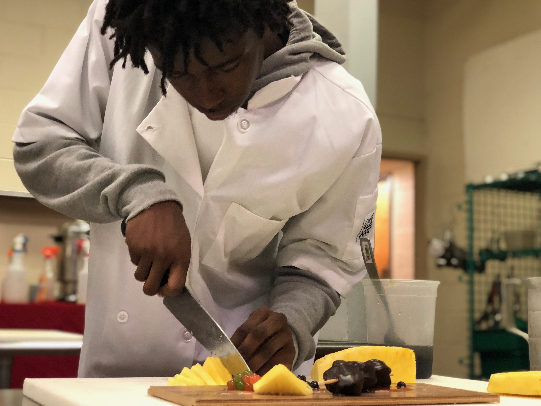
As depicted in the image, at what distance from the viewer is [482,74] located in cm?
419

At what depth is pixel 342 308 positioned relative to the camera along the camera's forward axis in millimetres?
1281

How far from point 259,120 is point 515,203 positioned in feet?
12.1

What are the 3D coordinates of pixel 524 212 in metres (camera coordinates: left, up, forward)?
(-1.71, -0.06, 4.02)

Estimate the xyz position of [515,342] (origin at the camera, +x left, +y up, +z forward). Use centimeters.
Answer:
(-129, -73, 314)

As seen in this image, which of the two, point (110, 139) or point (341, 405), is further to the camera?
point (110, 139)

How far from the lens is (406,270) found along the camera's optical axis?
4527 mm

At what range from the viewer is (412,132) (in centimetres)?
458

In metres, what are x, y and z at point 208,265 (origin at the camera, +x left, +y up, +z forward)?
(0.11, -0.11, 1.06)

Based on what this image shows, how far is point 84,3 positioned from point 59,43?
32 cm

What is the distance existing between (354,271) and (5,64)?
249 cm

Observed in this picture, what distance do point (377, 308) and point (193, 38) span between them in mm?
574

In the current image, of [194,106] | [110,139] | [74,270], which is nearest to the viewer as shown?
[194,106]

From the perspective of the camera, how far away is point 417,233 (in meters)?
4.50

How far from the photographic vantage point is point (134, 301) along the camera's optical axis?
102cm

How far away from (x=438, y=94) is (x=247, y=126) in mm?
3879

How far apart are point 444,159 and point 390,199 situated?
545 millimetres

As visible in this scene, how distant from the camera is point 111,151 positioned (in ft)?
3.44

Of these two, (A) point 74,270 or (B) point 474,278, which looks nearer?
(A) point 74,270

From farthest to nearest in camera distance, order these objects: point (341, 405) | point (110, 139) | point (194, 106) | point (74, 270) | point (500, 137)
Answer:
1. point (500, 137)
2. point (74, 270)
3. point (110, 139)
4. point (194, 106)
5. point (341, 405)

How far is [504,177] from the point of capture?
131 inches

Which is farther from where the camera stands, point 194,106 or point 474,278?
point 474,278

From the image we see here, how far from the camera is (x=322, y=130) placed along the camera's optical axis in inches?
40.6
